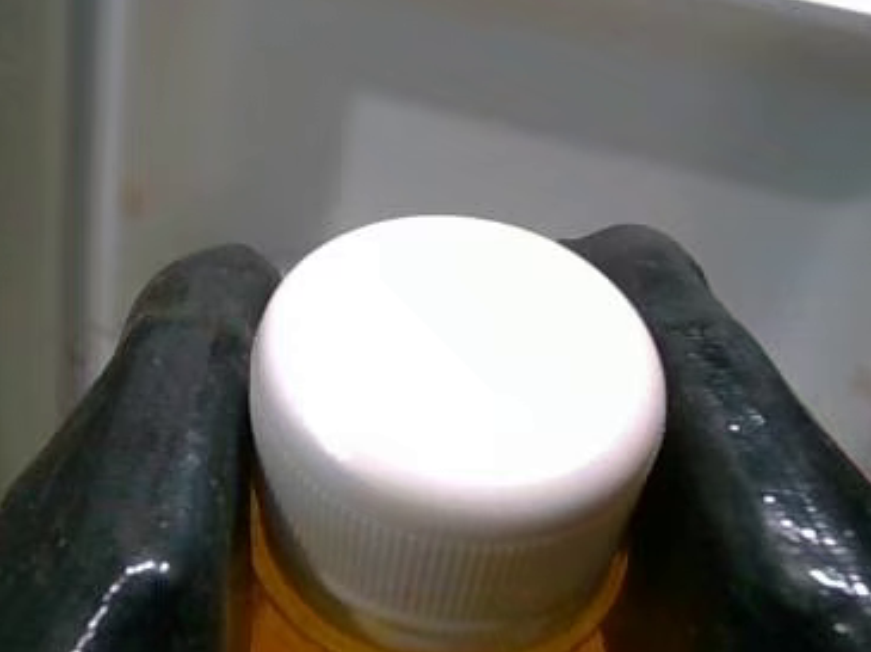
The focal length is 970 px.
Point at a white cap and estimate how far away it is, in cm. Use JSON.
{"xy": [461, 385], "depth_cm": 6.4}
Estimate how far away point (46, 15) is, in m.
0.50
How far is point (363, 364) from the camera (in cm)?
6.5
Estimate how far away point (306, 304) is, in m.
0.07
